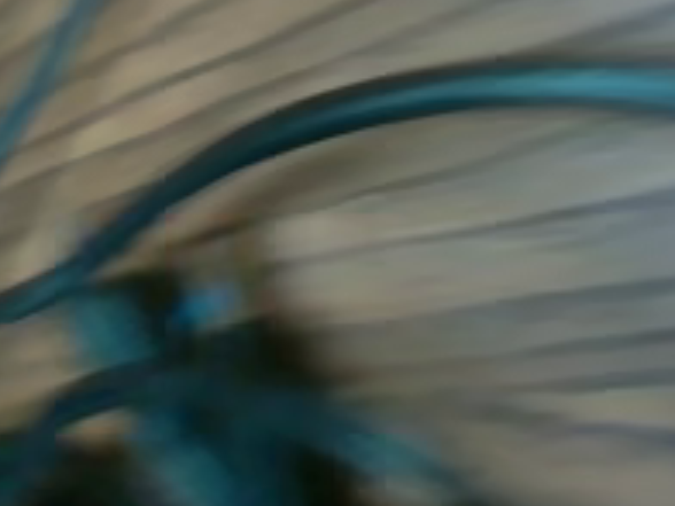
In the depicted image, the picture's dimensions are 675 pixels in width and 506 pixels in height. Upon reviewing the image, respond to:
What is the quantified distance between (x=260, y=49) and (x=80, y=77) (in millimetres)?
39

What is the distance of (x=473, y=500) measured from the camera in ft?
0.449

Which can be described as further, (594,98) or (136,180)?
(136,180)

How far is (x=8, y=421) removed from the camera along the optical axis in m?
0.196

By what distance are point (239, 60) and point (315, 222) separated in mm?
25

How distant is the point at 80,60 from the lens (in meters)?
0.174

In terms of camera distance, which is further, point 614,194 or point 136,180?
point 136,180

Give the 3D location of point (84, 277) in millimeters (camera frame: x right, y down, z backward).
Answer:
(-41, 4, -178)

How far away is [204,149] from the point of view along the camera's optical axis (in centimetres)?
15.8

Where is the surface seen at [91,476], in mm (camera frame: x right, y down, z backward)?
(-40, 37, -181)

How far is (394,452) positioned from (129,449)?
4.9 cm

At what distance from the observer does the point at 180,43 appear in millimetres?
159

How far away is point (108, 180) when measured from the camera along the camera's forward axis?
17.2 cm

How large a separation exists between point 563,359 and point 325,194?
0.035 meters

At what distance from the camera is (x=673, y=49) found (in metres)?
0.117

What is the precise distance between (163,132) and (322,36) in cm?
3.2

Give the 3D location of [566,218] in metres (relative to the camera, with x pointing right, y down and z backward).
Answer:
(0.023, -0.004, -0.126)

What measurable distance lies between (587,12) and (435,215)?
2.8 centimetres

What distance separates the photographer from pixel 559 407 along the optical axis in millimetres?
129

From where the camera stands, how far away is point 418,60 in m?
0.135
